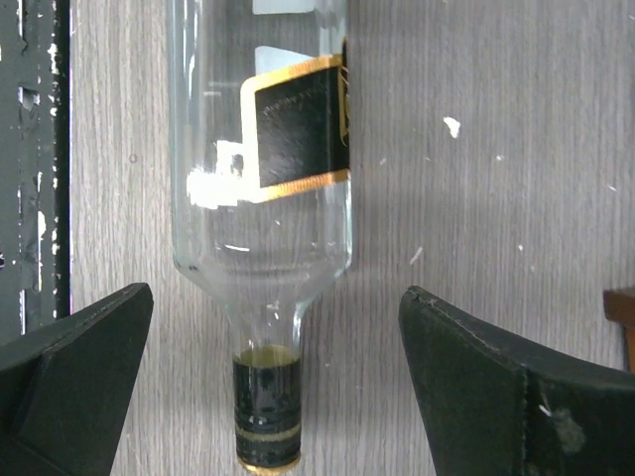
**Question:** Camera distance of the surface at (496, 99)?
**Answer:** 0.215 m.

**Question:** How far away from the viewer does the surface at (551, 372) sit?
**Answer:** 0.076 m.

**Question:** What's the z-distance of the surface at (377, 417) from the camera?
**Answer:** 0.219 m.

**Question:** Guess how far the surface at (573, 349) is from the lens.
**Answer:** 0.222 m.

